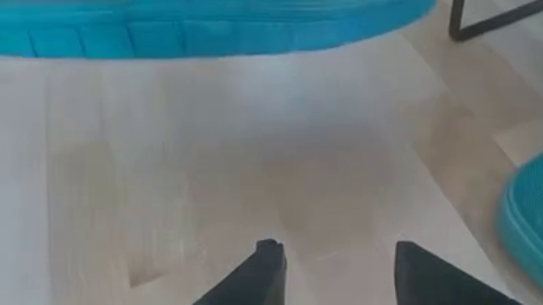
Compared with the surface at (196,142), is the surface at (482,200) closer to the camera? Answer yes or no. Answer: yes
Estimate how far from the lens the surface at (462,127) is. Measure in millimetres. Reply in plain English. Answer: 287 mm.
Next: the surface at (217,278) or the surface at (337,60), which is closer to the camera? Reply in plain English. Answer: Should be the surface at (217,278).
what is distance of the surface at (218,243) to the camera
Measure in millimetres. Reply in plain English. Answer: Somewhere near 266 mm.
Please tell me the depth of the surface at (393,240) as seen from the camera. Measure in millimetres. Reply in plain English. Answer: 245 mm from the camera.
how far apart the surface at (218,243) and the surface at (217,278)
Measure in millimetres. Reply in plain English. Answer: approx 22 mm
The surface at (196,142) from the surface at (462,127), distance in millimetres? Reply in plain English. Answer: It's about 179 mm.
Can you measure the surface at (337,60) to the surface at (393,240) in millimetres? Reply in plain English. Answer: Somewhere around 160 mm.
